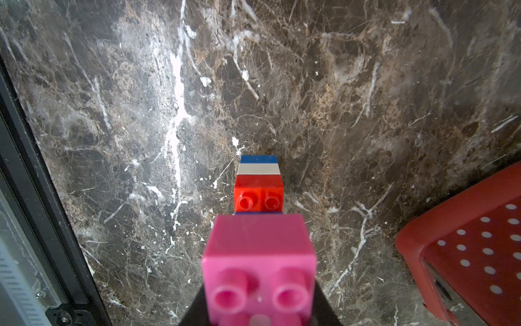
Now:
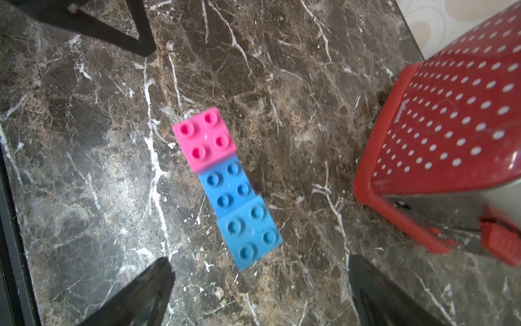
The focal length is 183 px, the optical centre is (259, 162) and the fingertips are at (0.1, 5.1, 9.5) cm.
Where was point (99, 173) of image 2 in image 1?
[108, 83]
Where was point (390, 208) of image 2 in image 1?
[423, 272]
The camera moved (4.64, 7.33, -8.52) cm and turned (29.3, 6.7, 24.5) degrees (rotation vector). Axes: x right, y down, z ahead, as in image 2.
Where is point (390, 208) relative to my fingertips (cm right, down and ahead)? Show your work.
In image 1: (423, 272)
Lens distortion: small
Corrected for the turn = (423, 272) rotated by (-29.3, -6.7, -24.5) degrees = (506, 311)
Parallax in x = 506 − 390 = 116 px
Pixels from centre = 506 − 259 = 247 px
Depth = (focal length × move right − pixels from centre × move ahead) ÷ parallax = (183 × 4.64 − 247 × (-8.52)) ÷ 116 = (849.12 − (-2104.44)) ÷ 116 = 2953.56 ÷ 116 = 25.5 cm
Right of the camera ≈ 18.3 cm
Down from the camera ≈ 6.0 cm
Offset = (right, down, depth) − fingertips = (18.3, 6.0, 25.5) − (0.1, 5.1, 9.5) = (18.2, 0.9, 16.0) cm
If I closed now, would that point be between the fingertips? no
